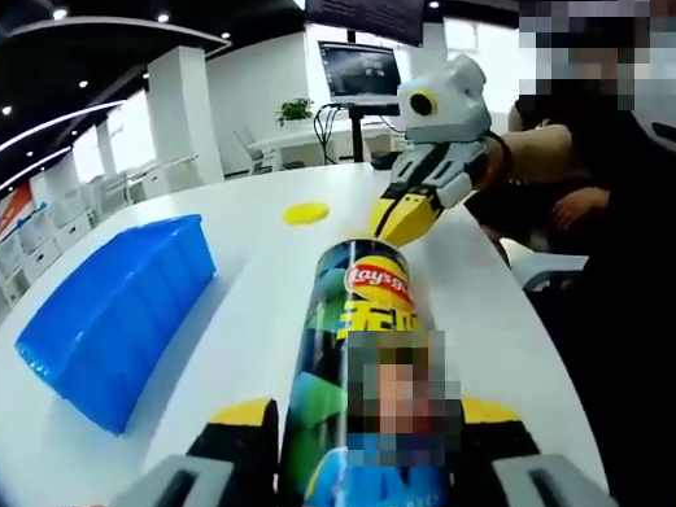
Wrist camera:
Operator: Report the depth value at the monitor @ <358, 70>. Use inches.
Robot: Roughly 31.4 inches.
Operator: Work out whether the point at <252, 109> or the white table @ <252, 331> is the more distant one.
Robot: The point at <252, 109> lies farther out.
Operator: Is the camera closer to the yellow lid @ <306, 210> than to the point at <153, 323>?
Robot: no
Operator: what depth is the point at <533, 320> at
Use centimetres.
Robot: The camera is 17.3 centimetres from the point at <533, 320>.
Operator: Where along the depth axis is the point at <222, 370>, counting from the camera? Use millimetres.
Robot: Roughly 177 millimetres from the viewpoint.
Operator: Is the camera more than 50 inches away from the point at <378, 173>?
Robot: no
